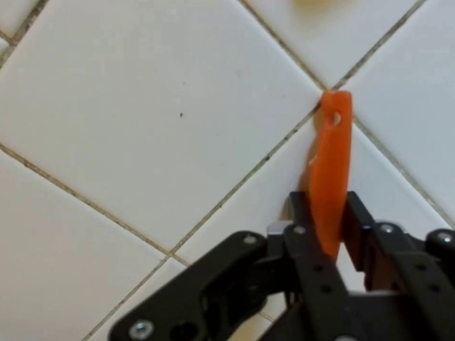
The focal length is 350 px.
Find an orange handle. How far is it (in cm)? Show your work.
Position in the image: (330, 165)
Opposite edges: (309, 172), (348, 176)
Apparent span = sqrt((348 - 309)^2 + (176 - 172)^2) = 39 px
Actual span ≈ 1.7 cm
Distance = focal length * actual span / apparent span = 350 * 1.7 / 39 = 15.3 cm
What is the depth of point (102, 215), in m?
0.165
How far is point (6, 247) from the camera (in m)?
0.167
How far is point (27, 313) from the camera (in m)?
0.184
